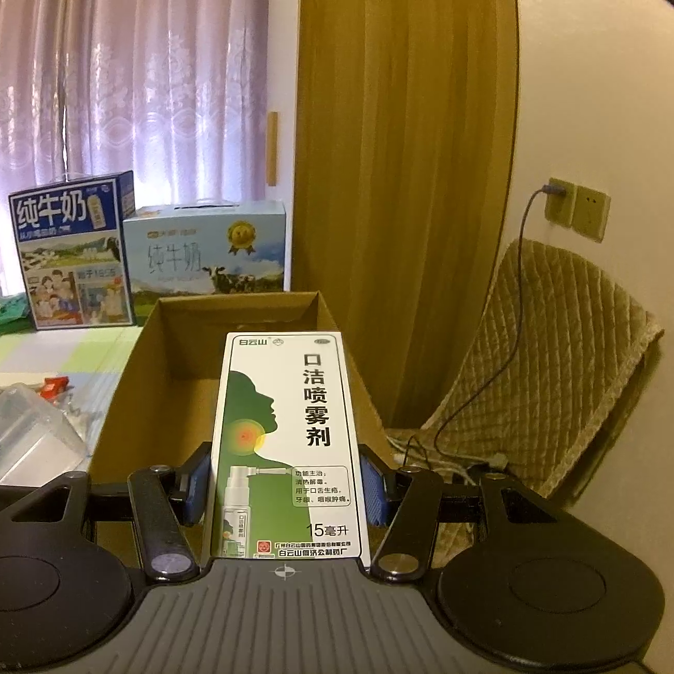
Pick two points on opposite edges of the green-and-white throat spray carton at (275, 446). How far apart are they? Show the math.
True span ≈ 5.0 cm
Endpoints: (212, 448), (357, 445)
Apparent span = √((357 - 212)² + (448 - 445)²) = 145 px
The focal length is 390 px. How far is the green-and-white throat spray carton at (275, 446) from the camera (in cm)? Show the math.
Depth = focal length · true span / apparent span = 390 · 5.0 / 145 = 13.4 cm
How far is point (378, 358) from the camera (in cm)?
94.2
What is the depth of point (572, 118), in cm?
47.8
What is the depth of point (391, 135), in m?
0.660
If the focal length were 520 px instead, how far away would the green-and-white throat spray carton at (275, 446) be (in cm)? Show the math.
Depth = focal length · true span / apparent span = 520 · 5.0 / 145 = 17.9 cm
